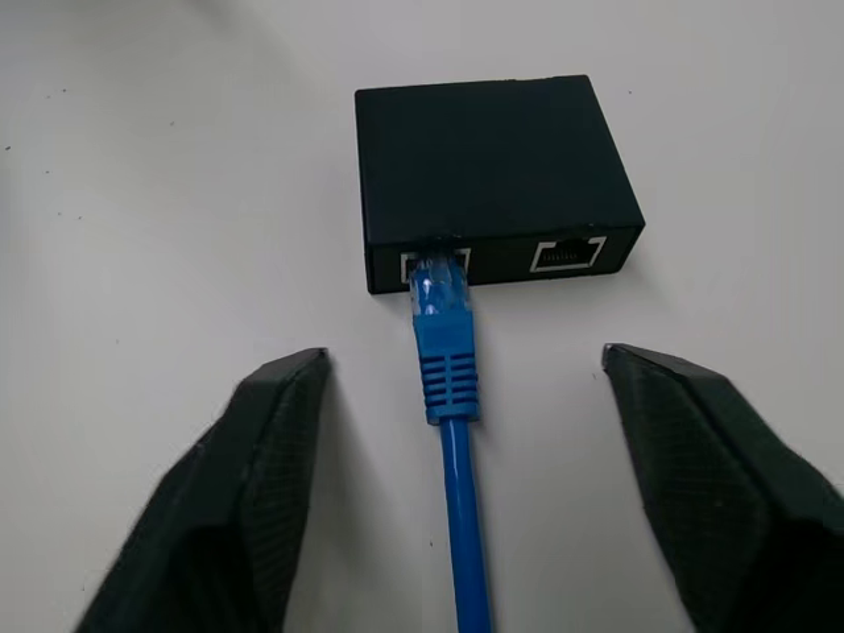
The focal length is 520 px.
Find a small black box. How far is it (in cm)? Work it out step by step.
Location: (503, 174)
Endpoints: (361, 192), (625, 174)
Span in pixels = sqrt((625 - 361)^2 + (192 - 174)^2) = 265 px
True span ≈ 5.6 cm
Distance from the camera = focal length * true span / span in pixels = 520 * 5.6 / 265 = 11.0 cm
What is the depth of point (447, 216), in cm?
10.4
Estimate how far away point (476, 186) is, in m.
0.108
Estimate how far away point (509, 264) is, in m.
0.111
